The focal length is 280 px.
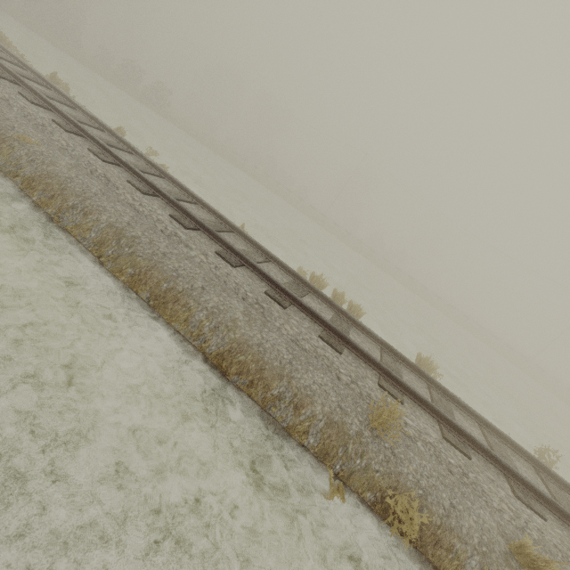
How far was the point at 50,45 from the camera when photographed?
28.6 metres

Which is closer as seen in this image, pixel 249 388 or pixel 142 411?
pixel 142 411

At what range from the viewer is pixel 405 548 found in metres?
3.74

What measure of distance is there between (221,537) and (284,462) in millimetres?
1130

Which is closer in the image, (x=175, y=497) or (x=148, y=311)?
(x=175, y=497)

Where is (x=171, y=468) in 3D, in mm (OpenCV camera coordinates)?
(-1356, 2197, 3404)

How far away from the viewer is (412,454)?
444cm

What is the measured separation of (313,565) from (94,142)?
31.8 ft

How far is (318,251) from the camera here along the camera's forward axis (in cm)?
2189

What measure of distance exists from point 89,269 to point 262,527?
4.60m

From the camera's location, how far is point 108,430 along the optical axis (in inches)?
132

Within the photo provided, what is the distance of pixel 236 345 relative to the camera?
4.50 meters

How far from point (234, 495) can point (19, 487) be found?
2.19 meters

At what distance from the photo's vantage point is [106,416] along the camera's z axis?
3.47m

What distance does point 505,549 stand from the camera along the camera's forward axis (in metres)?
3.91

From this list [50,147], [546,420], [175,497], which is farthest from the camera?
[546,420]

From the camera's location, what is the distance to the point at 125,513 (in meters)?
2.83

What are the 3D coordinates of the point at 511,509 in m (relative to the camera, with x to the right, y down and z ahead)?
(3.63, 3.60, 4.57)

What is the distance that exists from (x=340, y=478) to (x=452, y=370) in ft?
46.9

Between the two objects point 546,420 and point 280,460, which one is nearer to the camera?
point 280,460

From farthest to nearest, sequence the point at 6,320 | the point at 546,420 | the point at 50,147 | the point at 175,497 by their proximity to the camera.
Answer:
the point at 546,420 → the point at 50,147 → the point at 6,320 → the point at 175,497

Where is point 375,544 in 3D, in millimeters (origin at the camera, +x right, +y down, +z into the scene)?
(1178, 3382, 3713)

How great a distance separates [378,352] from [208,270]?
4.47 metres
